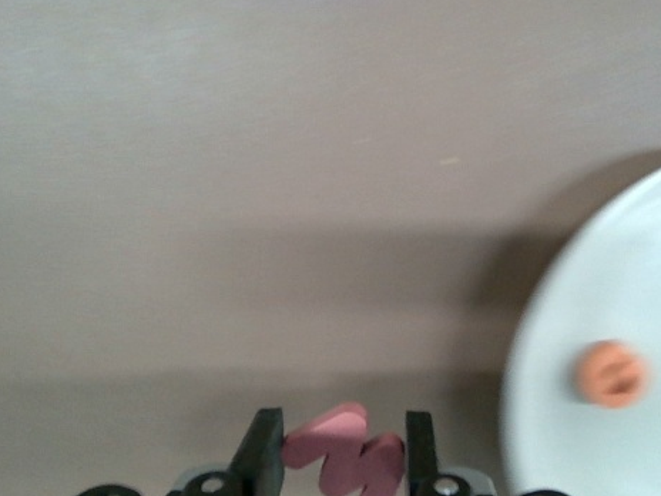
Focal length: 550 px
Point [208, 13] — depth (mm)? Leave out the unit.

195

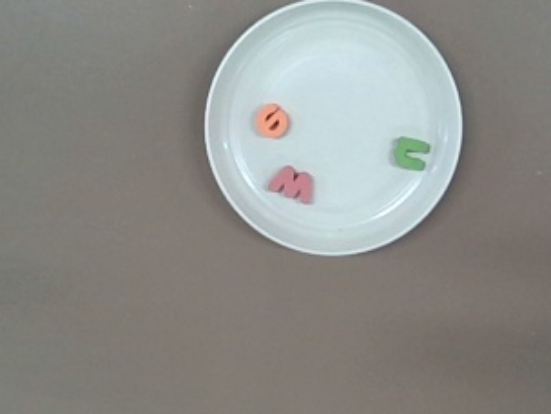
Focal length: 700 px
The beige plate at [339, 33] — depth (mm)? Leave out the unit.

541

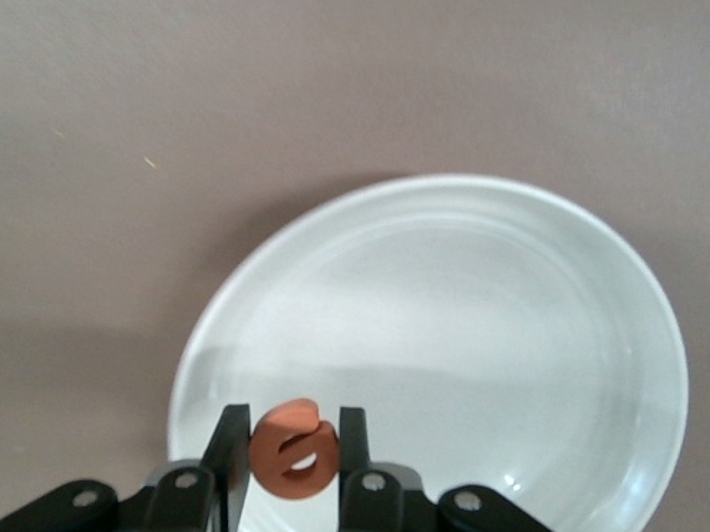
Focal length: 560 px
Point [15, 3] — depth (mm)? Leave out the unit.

179

